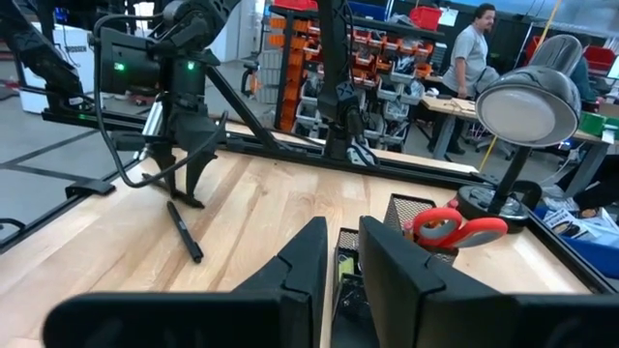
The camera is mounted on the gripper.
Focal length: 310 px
Input: Approach-axis distance from fingertips to the red-handled scissors, please. (in cm) Return JSON.
Output: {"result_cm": 13.4}
Input: Approach-axis distance from fingertips to the black pen, please. (in cm) Return JSON.
Output: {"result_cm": 22.2}
Input: Q: Based on the wrist camera image, which vertical direction must the end effector shift to point directly at the red-handled scissors? Return JSON.
Output: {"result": "down"}
